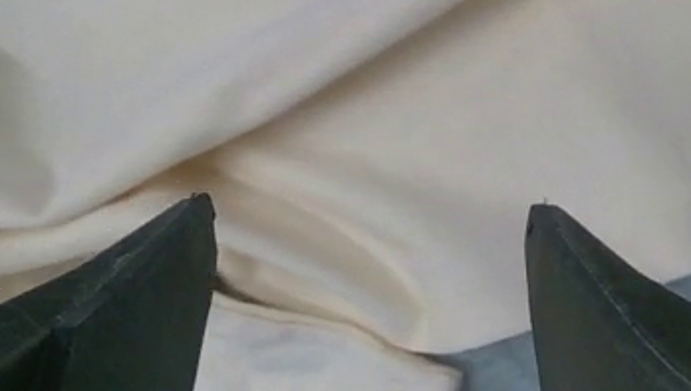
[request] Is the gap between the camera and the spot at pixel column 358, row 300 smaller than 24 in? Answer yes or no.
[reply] Yes
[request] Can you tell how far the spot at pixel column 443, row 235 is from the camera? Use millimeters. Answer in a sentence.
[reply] The distance from the camera to the spot at pixel column 443, row 235 is 244 mm.
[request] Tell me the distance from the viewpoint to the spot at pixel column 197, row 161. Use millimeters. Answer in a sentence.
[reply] The distance between the lens and the spot at pixel column 197, row 161 is 268 mm.
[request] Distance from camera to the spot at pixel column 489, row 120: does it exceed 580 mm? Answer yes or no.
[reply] No
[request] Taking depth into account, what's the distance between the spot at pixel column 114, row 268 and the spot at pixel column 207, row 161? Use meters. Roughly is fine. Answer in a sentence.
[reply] The straight-line distance between the spot at pixel column 114, row 268 and the spot at pixel column 207, row 161 is 0.16 m.
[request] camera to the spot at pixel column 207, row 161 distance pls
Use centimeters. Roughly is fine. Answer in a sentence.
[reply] The range from the camera to the spot at pixel column 207, row 161 is 27 cm.
